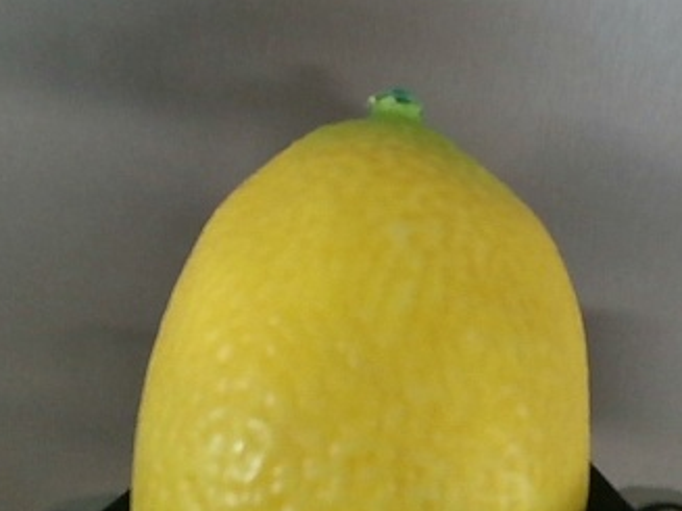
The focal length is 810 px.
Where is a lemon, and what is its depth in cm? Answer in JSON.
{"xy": [361, 451], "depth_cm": 9.1}
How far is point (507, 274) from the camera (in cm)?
10.7
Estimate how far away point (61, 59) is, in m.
0.156
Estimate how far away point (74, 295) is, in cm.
16.4
